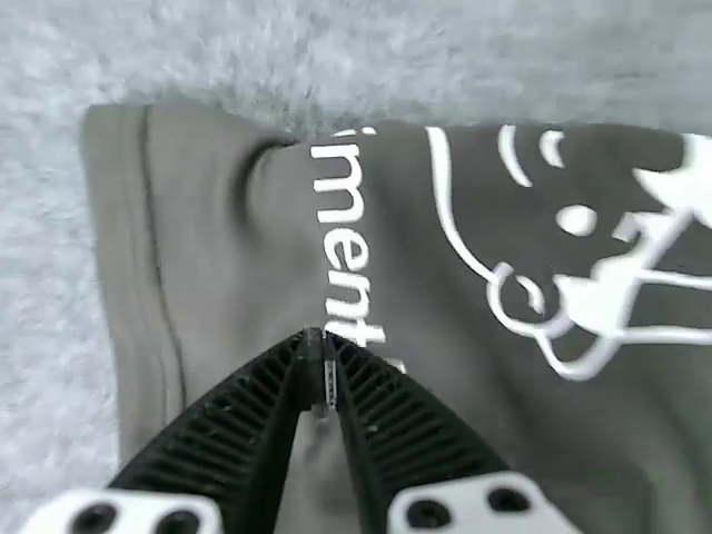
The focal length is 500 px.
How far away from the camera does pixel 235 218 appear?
147mm

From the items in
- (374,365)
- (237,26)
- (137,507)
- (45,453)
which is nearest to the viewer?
(137,507)

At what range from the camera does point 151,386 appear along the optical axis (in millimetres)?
160

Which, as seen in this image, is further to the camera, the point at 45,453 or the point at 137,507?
the point at 45,453

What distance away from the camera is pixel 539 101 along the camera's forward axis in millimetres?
153

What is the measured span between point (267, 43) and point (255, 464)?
116mm

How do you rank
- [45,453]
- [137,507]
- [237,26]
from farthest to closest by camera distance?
[45,453], [237,26], [137,507]

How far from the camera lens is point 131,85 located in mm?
149

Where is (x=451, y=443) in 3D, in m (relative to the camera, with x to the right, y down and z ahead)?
(0.019, 0.032, 0.090)

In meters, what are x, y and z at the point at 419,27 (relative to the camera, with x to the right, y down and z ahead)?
(0.023, -0.068, 0.148)

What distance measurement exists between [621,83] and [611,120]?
1.1 cm

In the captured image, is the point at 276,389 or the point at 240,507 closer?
the point at 240,507

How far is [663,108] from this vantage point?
0.15m

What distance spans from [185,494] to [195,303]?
80 millimetres

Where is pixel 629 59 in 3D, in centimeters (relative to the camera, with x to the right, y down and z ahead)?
(8.6, -6.0, 15.2)

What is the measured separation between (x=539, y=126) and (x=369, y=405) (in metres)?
0.10

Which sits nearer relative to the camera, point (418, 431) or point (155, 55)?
point (418, 431)

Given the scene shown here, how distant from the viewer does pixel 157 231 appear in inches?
5.95

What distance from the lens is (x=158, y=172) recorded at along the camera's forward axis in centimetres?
14.8

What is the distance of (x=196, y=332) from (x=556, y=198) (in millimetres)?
115

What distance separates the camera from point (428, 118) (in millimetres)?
154

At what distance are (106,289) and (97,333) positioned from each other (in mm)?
19

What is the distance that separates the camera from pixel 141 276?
0.505 feet
